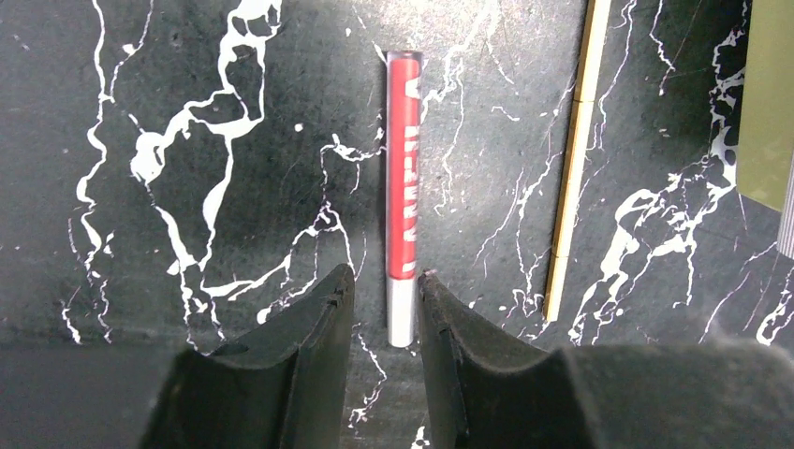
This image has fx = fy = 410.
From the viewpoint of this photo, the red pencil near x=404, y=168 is 0.16 metres away.
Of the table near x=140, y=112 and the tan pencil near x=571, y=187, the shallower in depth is the table.
